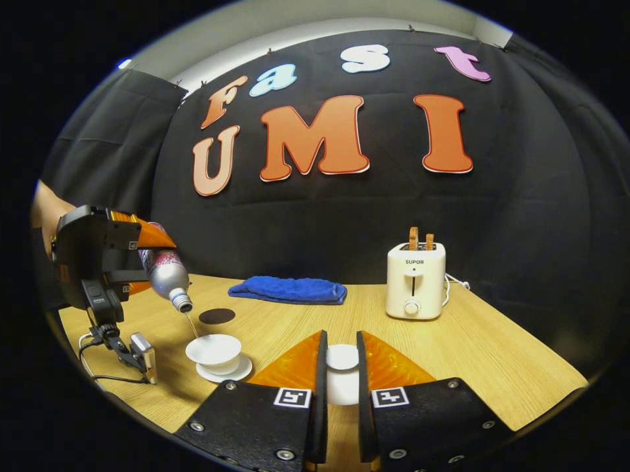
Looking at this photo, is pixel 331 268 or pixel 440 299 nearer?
pixel 440 299

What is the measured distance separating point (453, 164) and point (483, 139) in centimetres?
14.0

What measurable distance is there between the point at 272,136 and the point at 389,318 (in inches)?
28.58

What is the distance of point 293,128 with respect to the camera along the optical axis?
0.62 metres

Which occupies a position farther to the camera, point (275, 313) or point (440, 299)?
point (275, 313)

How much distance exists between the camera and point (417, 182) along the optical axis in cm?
49.1

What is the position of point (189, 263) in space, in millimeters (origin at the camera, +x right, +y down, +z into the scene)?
(-599, 139, 858)

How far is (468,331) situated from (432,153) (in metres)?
0.48

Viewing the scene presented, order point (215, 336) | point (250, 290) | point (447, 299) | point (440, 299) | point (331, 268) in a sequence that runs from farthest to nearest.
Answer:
1. point (331, 268)
2. point (250, 290)
3. point (447, 299)
4. point (440, 299)
5. point (215, 336)

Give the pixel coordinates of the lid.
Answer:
[342, 357]

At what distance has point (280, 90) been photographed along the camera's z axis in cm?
64.6

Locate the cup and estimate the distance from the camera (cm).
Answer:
(214, 349), 21.3 cm

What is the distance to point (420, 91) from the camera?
424 millimetres

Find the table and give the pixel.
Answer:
(508, 354)

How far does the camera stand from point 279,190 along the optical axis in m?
0.67

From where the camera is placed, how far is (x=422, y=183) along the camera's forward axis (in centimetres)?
48.6

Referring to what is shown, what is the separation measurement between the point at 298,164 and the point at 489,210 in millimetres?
586

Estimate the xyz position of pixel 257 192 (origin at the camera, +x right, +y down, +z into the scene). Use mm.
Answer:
(-204, -173, 705)

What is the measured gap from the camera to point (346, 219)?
598 millimetres

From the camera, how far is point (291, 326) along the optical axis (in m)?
0.40
